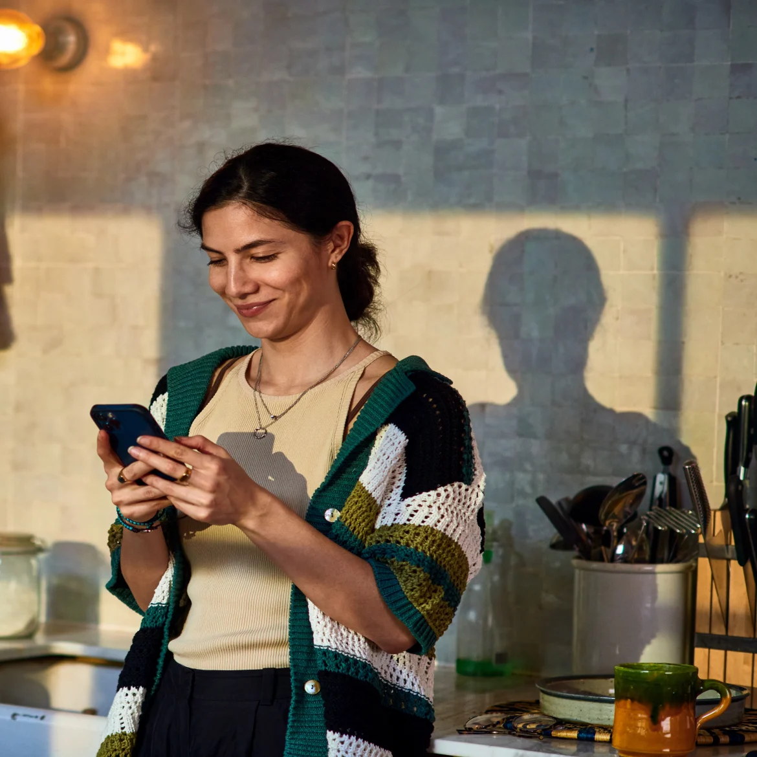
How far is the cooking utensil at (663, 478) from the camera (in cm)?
313.3
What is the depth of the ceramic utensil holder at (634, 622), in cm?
299.6
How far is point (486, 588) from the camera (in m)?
3.272
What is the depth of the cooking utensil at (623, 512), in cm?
304.6
